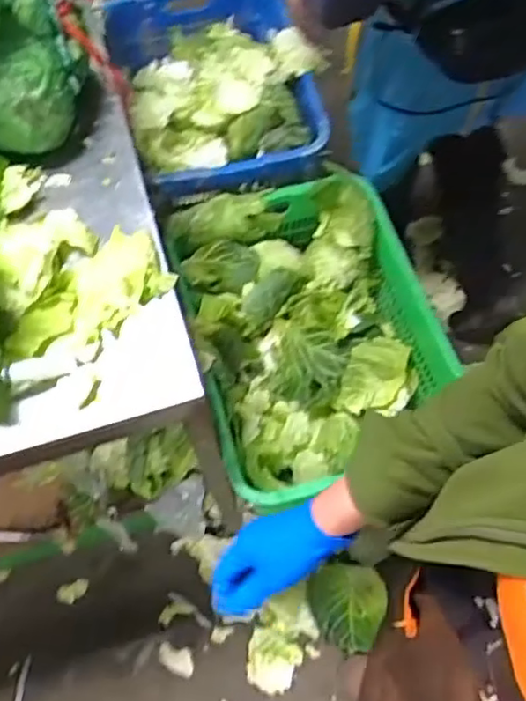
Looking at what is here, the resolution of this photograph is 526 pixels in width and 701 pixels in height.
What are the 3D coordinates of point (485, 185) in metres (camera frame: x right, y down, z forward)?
(0.603, -0.448, 1.749)

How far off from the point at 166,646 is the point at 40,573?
0.326m

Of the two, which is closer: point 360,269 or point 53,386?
point 53,386

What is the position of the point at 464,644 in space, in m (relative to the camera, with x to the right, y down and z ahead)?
(0.142, 0.207, 0.439)

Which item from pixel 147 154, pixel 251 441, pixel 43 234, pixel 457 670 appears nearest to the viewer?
pixel 457 670

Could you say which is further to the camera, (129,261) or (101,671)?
(101,671)

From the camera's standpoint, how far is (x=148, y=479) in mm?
1075

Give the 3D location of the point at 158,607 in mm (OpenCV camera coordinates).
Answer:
(-241, 590, 1420)

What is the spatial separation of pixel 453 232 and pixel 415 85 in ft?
2.331

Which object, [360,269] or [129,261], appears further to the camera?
[360,269]

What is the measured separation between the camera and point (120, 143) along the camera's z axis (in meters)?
0.991

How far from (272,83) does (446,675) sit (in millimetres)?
1162

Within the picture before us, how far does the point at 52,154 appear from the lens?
0.995 metres

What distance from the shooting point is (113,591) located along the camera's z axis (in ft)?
4.630

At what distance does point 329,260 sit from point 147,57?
0.841 metres

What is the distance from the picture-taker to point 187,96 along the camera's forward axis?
1.346 m

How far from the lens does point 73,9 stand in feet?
3.425

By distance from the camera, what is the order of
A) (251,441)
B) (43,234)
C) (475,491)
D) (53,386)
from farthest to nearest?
(251,441) > (43,234) > (53,386) > (475,491)

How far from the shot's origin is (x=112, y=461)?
107.1 centimetres

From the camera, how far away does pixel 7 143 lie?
0.976 meters

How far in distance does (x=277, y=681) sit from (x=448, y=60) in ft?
4.024

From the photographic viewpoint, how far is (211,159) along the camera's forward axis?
1.305 metres

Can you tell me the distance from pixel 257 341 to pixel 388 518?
69.2 cm
